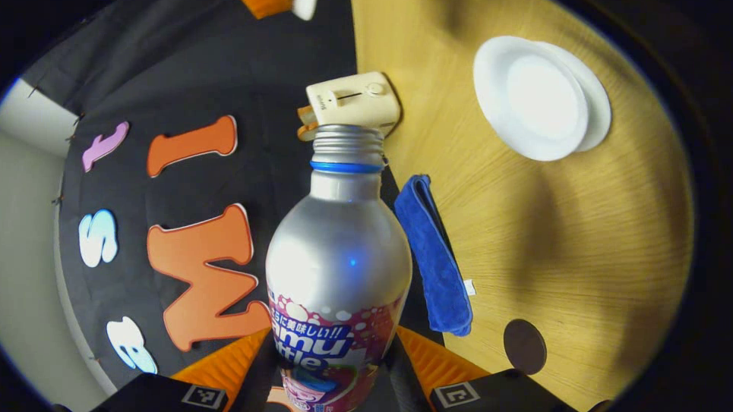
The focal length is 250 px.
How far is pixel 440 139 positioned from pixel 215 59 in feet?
2.068

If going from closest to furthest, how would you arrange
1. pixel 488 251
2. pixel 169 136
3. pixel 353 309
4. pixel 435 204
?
1. pixel 353 309
2. pixel 488 251
3. pixel 435 204
4. pixel 169 136

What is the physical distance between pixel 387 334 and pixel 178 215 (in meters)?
0.636

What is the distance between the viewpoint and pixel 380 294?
0.268 feet

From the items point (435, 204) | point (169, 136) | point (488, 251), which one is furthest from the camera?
point (169, 136)

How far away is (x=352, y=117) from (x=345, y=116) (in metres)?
0.011

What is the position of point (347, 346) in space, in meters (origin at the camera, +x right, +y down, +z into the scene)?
(-0.006, 0.064, 0.083)

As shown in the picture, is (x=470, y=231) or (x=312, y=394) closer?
(x=312, y=394)

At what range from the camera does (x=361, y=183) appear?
8.7 cm

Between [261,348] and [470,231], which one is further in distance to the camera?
[470,231]

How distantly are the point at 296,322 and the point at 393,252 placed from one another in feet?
0.160

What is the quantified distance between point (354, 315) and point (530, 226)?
0.555ft

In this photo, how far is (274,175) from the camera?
535mm

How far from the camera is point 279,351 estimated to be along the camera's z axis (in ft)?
0.313

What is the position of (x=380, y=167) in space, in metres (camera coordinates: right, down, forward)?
(0.005, -0.017, 0.090)

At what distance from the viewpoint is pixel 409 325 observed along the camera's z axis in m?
0.481

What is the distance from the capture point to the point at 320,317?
7.7cm

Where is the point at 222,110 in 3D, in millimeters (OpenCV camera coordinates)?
(-351, -291, 496)

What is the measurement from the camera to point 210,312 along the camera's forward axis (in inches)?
16.83

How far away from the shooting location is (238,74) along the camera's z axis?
1.575ft

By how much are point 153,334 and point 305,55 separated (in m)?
0.952

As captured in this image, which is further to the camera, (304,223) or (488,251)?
(488,251)

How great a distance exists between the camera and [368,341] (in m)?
0.086
